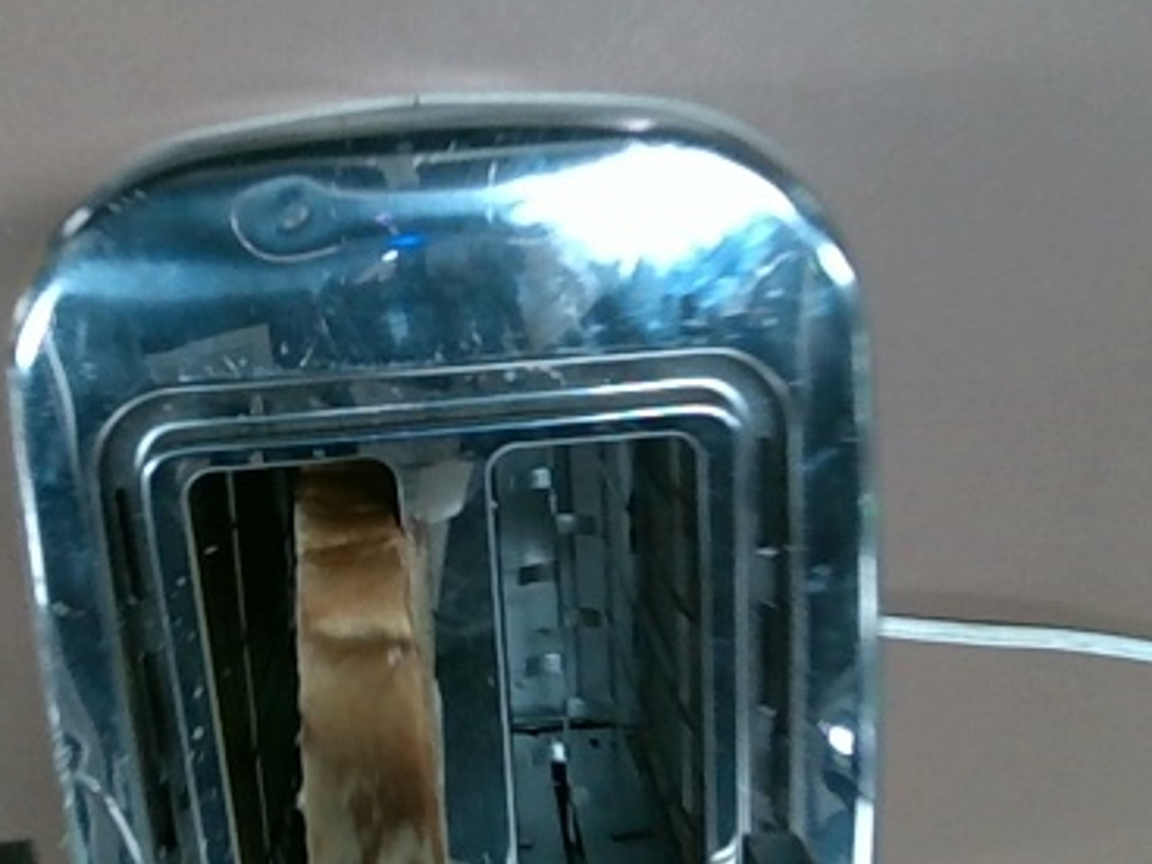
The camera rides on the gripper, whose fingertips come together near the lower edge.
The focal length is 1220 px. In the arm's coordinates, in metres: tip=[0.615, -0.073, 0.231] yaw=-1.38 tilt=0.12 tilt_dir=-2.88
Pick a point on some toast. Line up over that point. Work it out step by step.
Toast: at (364, 734)
Spot straight below the gripper: (391, 862)
Error right in the image: about -0.004 m
Error up in the image: about 0.013 m
Image right, in the arm's axes = (cos(yaw), sin(yaw)) = (cos(-1.38), sin(-1.38)) = (0.190, -0.982)
Image up, in the arm's axes = (-sin(yaw), cos(yaw)) = (0.982, 0.190)
Move = error right * image right + error up * image up = -0.004 * (0.190, -0.982) + 0.013 * (0.982, 0.190) = (0.012, 0.006) m
Target = tip + move = (0.615, -0.073) + (0.012, 0.006) = (0.627, -0.067) m
Length of the move = sqrt(0.012^2 + 0.006^2) = 0.013 m
Already lined up (within 0.02 m)? 0.013 < 0.02, so yes
